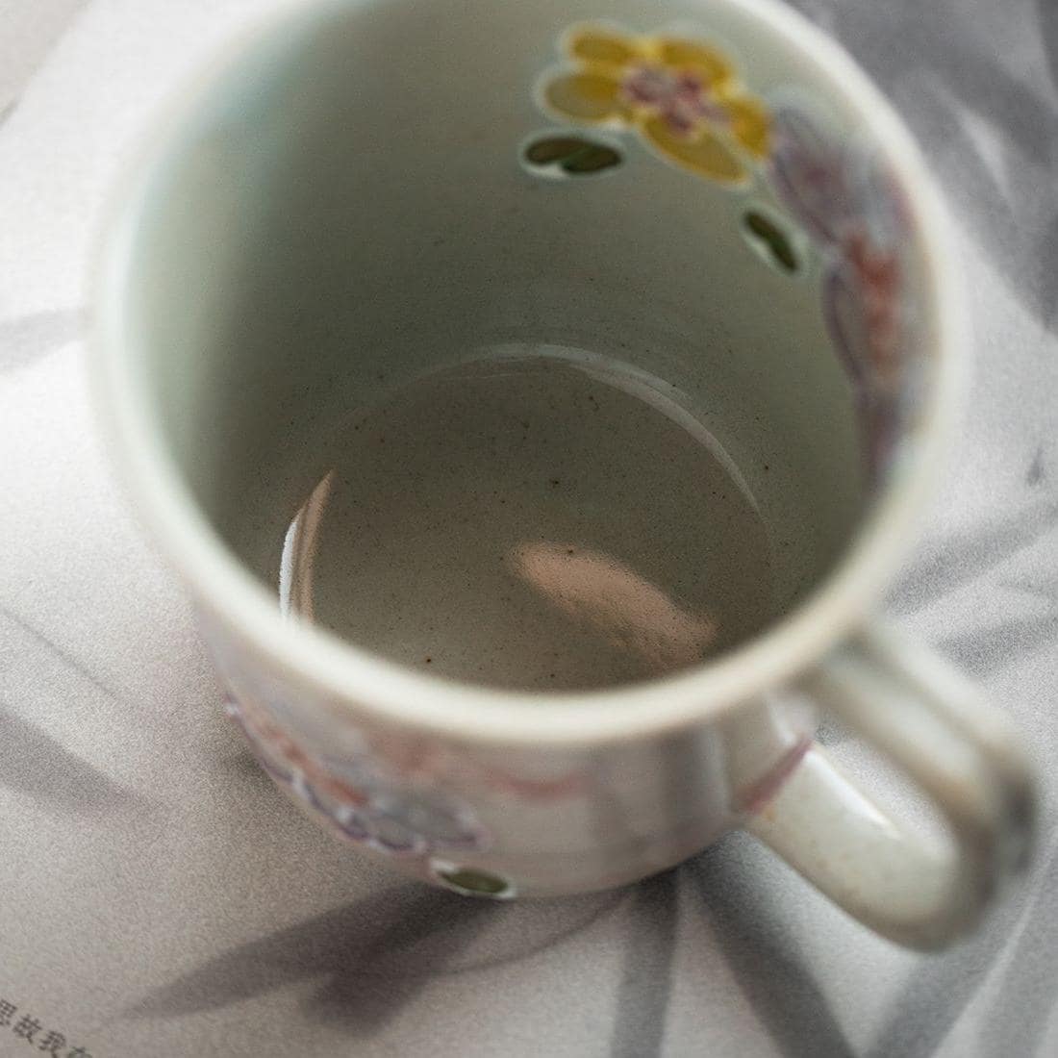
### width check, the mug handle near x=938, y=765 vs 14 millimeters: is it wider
yes

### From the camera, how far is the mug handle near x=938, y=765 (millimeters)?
It's about 236 millimeters away.

